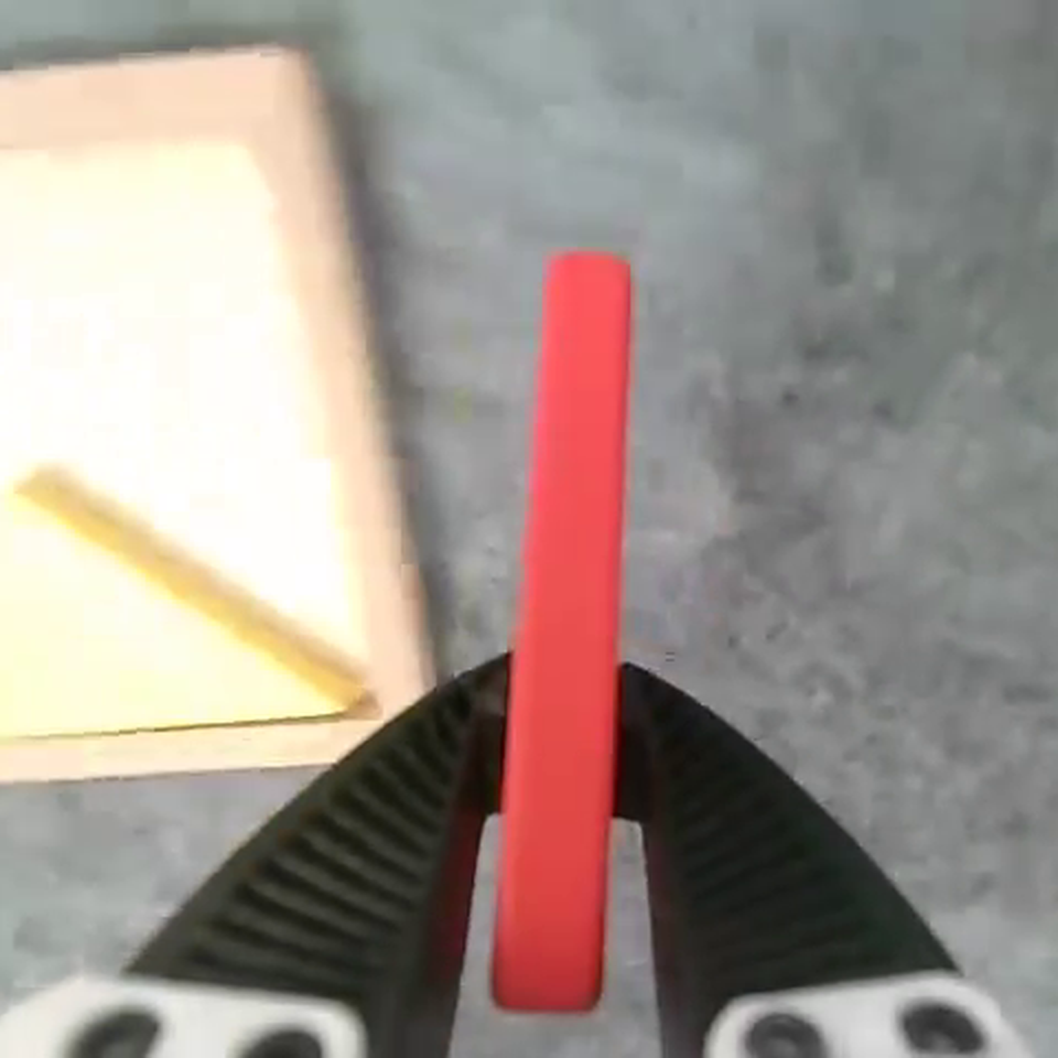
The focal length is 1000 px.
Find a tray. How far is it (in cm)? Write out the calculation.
Location: (351, 331)
Edge pixels: (122, 63), (172, 769)
Span in the image = √((172 − 122)² + (769 − 63)²) = 708 px
Physical span ≈ 12.2 cm
Depth = focal length × physical span ÷ span in the image = 1000 × 12.2 ÷ 708 = 17.2 cm
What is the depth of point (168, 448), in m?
0.176
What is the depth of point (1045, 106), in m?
0.153
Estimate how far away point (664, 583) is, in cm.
18.5
